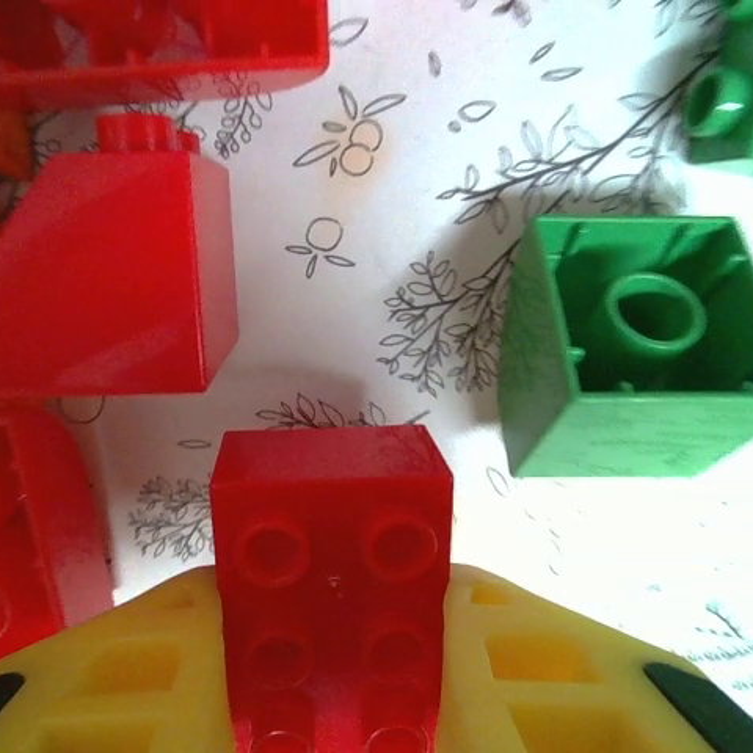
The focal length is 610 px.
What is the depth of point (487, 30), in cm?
9.3
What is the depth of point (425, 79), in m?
0.10
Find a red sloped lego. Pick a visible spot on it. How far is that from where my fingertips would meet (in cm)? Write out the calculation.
Where the fingertips would meet: at (332, 601), depth ≈ 9.4 cm
Red sloped lego: at (113, 283), depth ≈ 7.2 cm
Forward = object depth − fingertip depth = 7.2 − 9.4 = -2.2 cm
Right of the fingertips ≈ -2.6 cm
Down from the fingertips ≈ -4.6 cm
Total distance = √(forward² + right² + down²) = √((-2.2)² + (-2.6)² + (-4.6)²) = 5.7 cm
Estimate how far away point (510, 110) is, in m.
0.10
